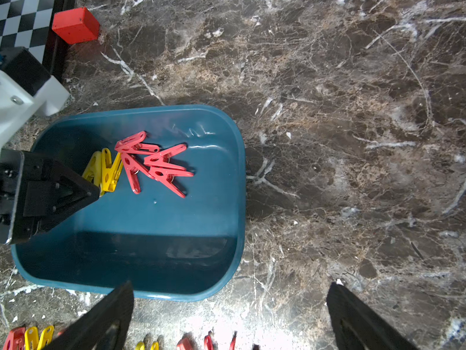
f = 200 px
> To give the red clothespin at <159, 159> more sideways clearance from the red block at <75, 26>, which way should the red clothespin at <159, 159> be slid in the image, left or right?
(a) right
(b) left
a
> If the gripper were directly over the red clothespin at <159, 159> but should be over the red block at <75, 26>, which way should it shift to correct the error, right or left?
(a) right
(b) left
b
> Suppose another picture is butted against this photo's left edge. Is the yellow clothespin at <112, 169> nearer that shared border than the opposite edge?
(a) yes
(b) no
a
